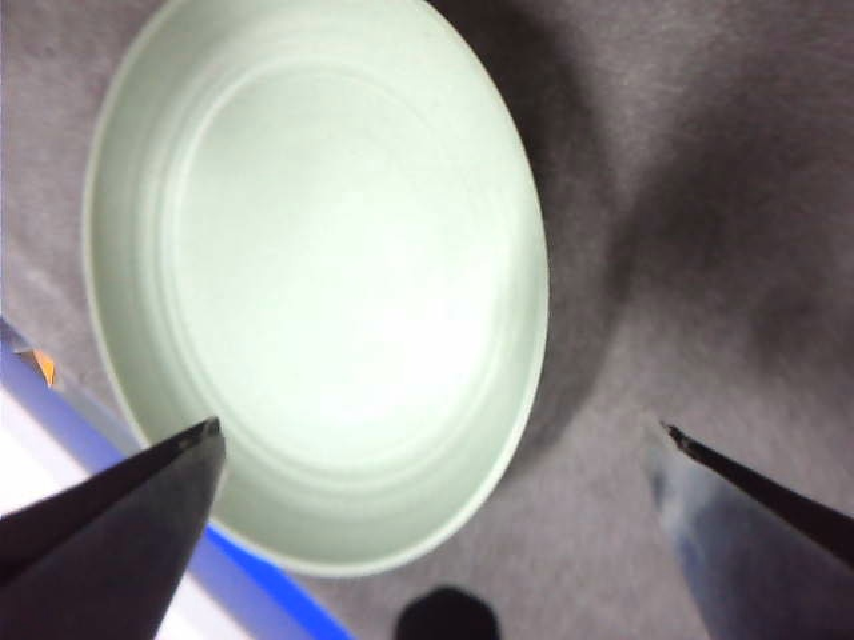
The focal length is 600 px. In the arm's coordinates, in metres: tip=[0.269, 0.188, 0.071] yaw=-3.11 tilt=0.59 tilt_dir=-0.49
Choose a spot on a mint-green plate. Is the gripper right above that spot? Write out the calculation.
Mint-green plate: pixel (318, 274)
Going straight down, the gripper lands at: (510, 399)
Gap right in the picture ~ -0.078 m
Gap up in the picture ~ 0.033 m
Picture right, in the arm's axes = (cos(yaw), sin(yaw)) = (cos(-3.11), sin(-3.11)) = (-1.000, -0.032)
Picture up, in the arm's axes = (-sin(yaw), cos(yaw)) = (0.032, -1.000)
Move = gap right * picture right + gap up * picture up = -0.078 * (-1.000, -0.032) + 0.033 * (0.032, -1.000) = (0.079, -0.031) m
New position = tip + move = (0.269, 0.188) + (0.079, -0.031) = (0.348, 0.157) m
Distance to move = sqrt(0.079**2 + (-0.031)**2) = 0.085 m
Lined up (within 0.02 m)? 0.085 >= 0.02, so no
